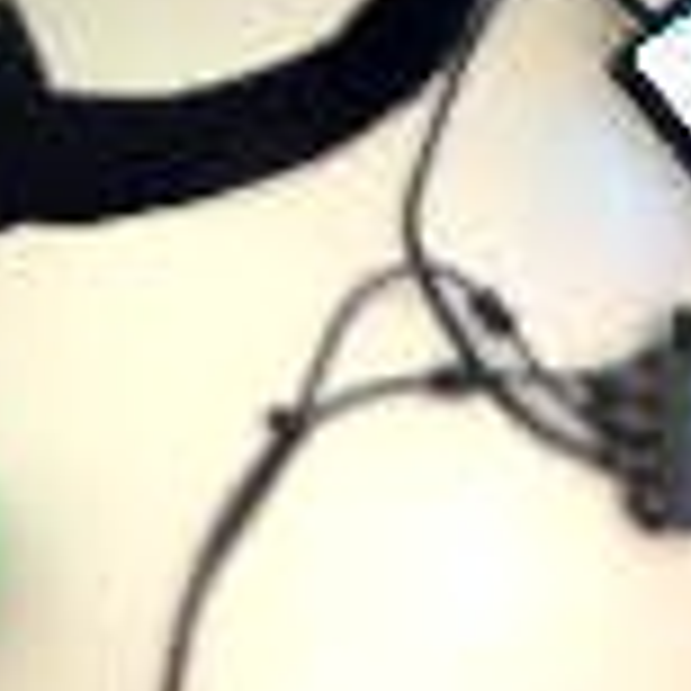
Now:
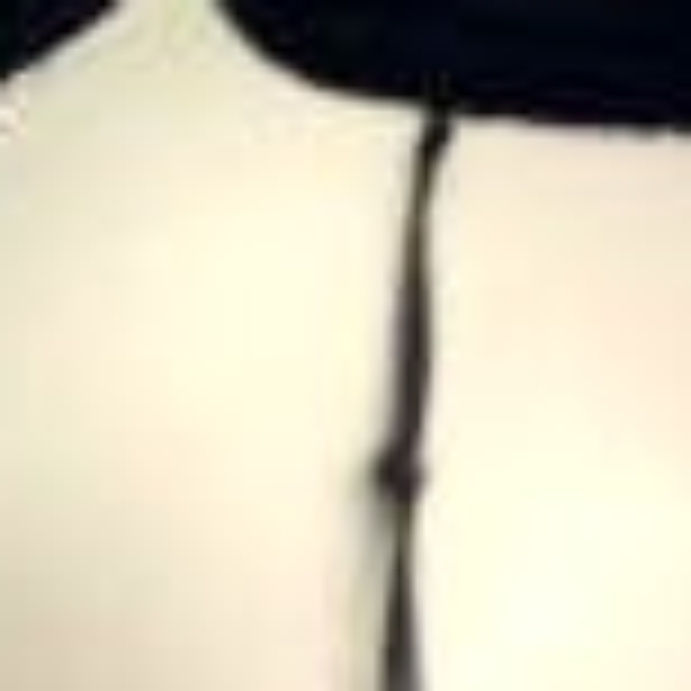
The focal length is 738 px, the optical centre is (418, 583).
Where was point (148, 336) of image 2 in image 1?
out of view
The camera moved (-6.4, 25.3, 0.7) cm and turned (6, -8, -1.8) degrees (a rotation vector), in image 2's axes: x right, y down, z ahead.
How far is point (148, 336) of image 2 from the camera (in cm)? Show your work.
In image 1: out of view, so can't triangulate
Estimated depth ≈ 17.9 cm
